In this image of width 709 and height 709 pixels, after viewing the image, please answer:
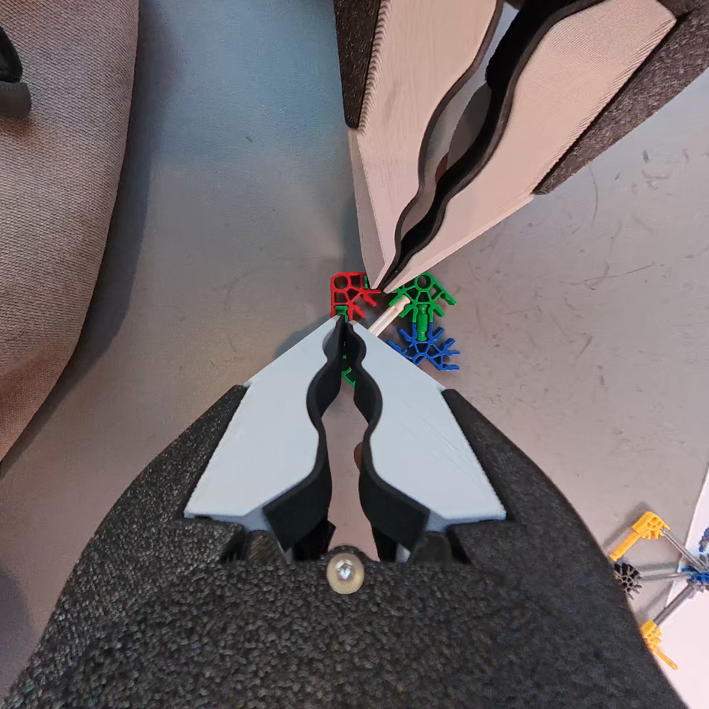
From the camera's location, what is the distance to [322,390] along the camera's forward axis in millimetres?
101

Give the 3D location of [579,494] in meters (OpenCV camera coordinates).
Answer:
(0.125, 0.079, 0.188)

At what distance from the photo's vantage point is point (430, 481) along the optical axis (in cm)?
7.1

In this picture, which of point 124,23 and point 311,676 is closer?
point 311,676

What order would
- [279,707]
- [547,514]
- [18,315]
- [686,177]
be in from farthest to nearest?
1. [686,177]
2. [18,315]
3. [547,514]
4. [279,707]

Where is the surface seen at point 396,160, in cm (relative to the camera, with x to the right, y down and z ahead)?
(1.2, -5.6, 9.8)

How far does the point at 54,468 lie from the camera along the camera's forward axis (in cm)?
15.3

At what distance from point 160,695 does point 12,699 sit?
2.1cm

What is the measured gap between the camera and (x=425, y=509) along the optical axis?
0.212 feet

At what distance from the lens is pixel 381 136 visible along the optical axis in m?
0.09

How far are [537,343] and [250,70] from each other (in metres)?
0.18

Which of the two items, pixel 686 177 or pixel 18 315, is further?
pixel 686 177

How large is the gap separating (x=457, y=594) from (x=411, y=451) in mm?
31

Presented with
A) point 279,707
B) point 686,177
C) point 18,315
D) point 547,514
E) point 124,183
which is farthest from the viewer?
point 686,177

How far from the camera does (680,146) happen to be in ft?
0.56

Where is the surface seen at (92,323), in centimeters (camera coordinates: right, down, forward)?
(-12.0, -1.4, 14.8)

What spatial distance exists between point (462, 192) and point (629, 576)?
232 millimetres

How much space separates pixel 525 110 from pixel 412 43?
0.03 meters

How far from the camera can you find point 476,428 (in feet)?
0.28

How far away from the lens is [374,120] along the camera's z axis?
0.09 metres

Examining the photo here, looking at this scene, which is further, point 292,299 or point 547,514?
point 292,299

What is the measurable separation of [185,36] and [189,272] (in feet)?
0.32

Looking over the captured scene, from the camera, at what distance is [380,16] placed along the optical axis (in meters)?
0.07
